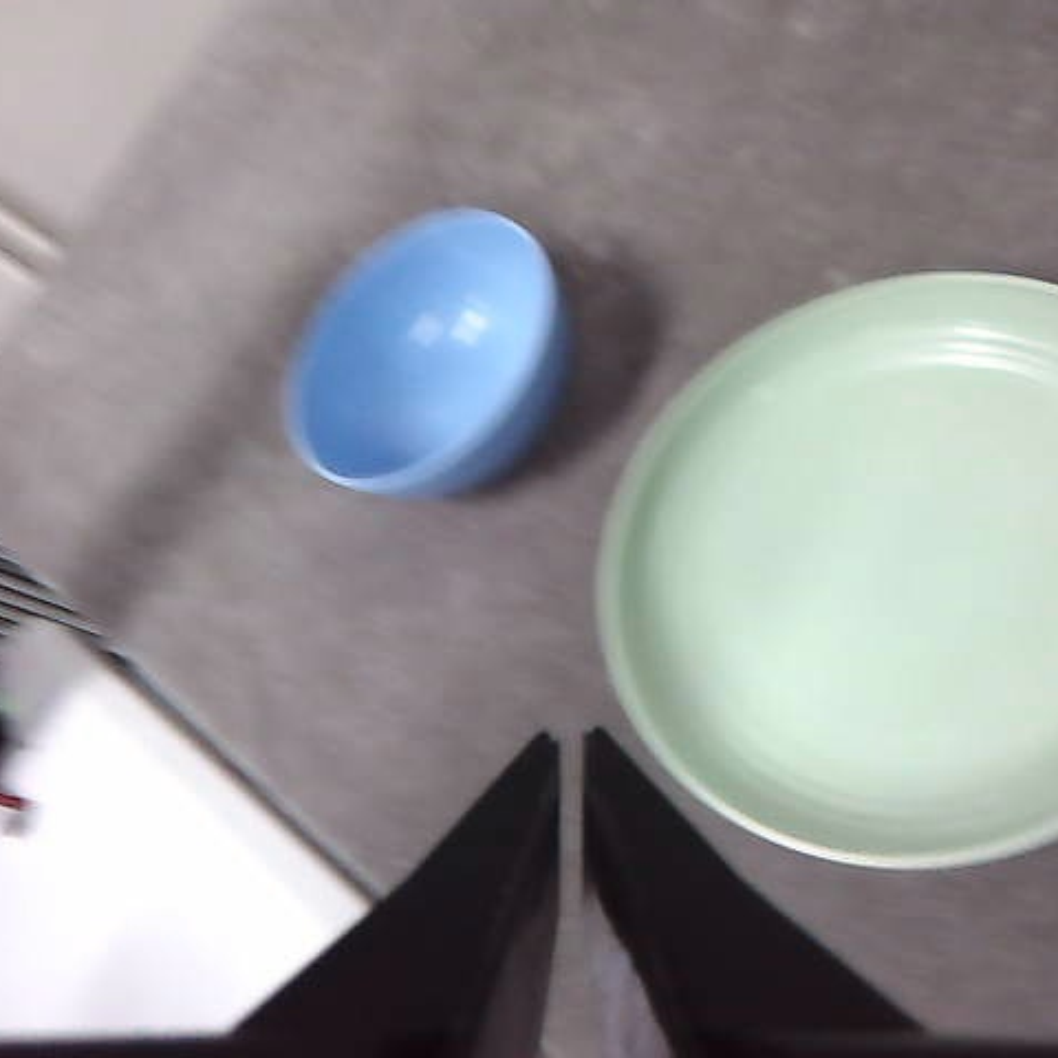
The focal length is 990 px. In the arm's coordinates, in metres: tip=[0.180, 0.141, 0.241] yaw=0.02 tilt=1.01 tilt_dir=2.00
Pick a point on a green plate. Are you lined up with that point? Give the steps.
Green plate: at (929, 585)
Going straight down, the gripper lands at: (970, 960)
Gap right in the picture ≈ 0.010 m, after correcting for the viewing angle (in raw pixels, the point is left of the landing spot)
Gap up in the picture ≈ 0.111 m
Picture right, in the arm's axes = (cos(yaw), sin(yaw)) = (cos(0.02), sin(0.02)) = (1.000, 0.020)
Picture up, in the arm's axes = (-sin(yaw), cos(yaw)) = (-0.020, 1.000)
Move = gap right × picture right + gap up × picture up = 0.010 × (1.000, 0.020) + 0.111 × (-0.020, 1.000) = (0.008, 0.111) m
New position = tip + move = (0.180, 0.141) + (0.008, 0.111) = (0.188, 0.252) m
Length of the move = √(0.008² + 0.111²) = 0.111 m
Lined up (within 0.02 m)? 0.111 ≥ 0.02, so no
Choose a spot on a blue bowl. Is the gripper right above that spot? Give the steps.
Blue bowl: at (428, 373)
Going straight down, the gripper lands at: (970, 960)
Gap right in the picture ≈ -0.191 m
Gap up in the picture ≈ 0.263 m
Picture right, in the arm's axes = (cos(yaw), sin(yaw)) = (cos(0.02), sin(0.02)) = (1.000, 0.020)
Picture up, in the arm's axes = (-sin(yaw), cos(yaw)) = (-0.020, 1.000)
Move = gap right × picture right + gap up × picture up = -0.191 × (1.000, 0.020) + 0.263 × (-0.020, 1.000) = (-0.196, 0.259) m
New position = tip + move = (0.180, 0.141) + (-0.196, 0.259) = (-0.016, 0.400) m
Length of the move = √((-0.196)² + 0.259²) = 0.325 m
Lined up (within 0.02 m)? 0.325 ≥ 0.02, so no
